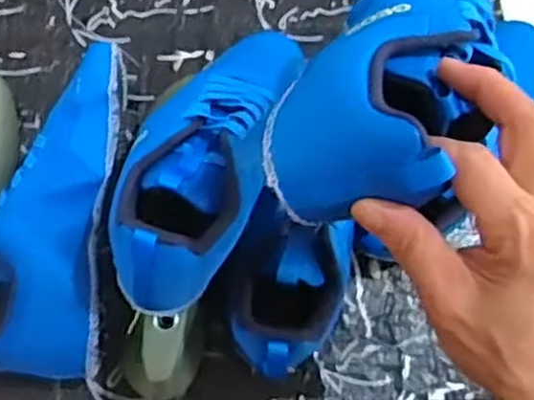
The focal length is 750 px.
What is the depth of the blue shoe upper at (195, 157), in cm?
48.3
